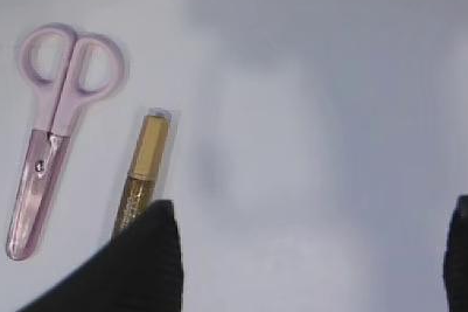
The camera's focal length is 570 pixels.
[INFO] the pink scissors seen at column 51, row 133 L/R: Left
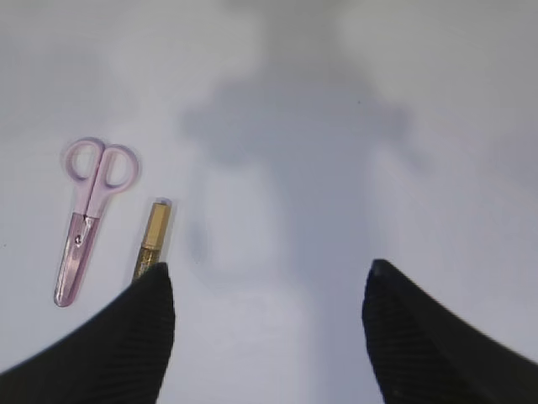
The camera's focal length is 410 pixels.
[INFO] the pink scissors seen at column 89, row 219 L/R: Left
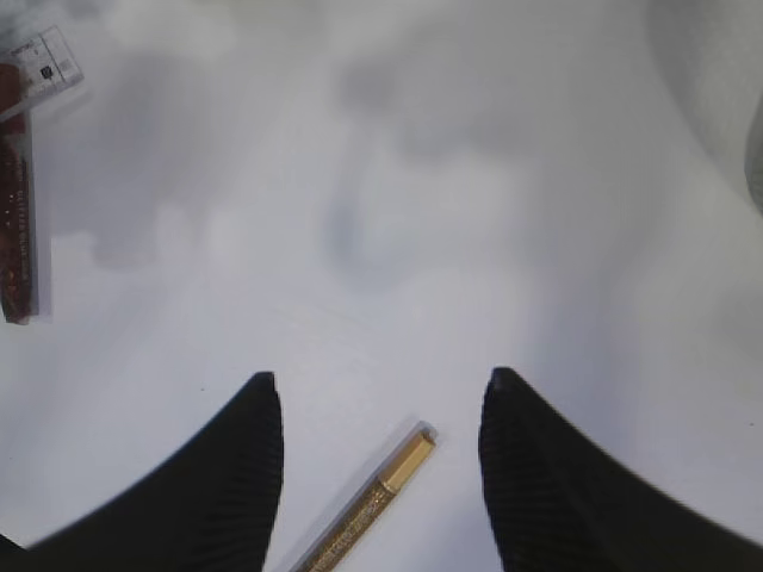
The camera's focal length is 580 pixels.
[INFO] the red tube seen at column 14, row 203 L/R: Left
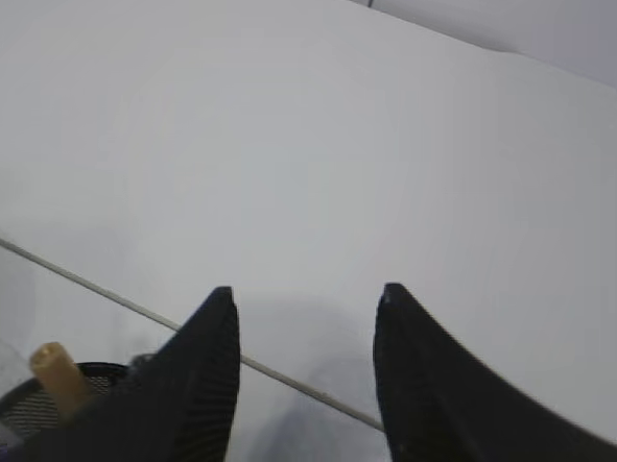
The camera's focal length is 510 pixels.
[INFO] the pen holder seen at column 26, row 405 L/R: Left
